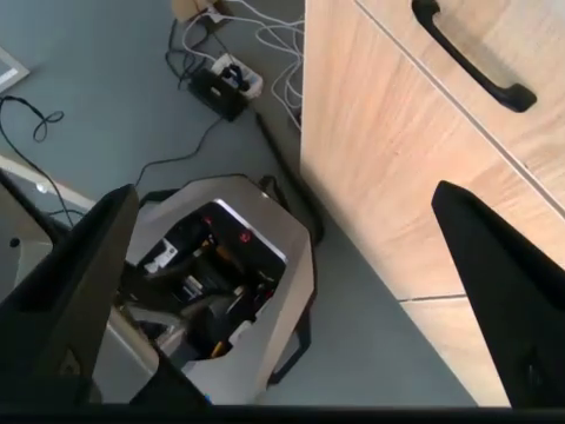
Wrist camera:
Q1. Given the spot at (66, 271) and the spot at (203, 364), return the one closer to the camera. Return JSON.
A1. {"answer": "spot at (66, 271)"}

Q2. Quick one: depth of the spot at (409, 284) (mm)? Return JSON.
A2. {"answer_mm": 915}

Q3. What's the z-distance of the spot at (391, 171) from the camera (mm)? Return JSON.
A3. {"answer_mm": 582}

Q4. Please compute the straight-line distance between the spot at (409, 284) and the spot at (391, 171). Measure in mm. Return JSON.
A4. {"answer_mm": 425}

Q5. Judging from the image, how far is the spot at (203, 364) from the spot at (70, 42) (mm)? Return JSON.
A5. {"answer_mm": 1294}

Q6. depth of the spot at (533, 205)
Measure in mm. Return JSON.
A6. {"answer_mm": 357}

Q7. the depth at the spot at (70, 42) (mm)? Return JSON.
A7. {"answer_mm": 1425}

